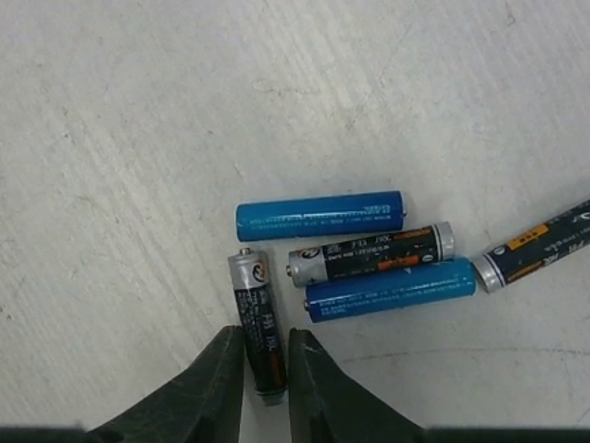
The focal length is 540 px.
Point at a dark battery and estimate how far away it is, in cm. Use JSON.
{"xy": [251, 276], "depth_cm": 14.1}
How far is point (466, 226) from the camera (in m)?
0.141
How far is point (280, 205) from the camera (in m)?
0.139
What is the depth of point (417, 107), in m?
0.139
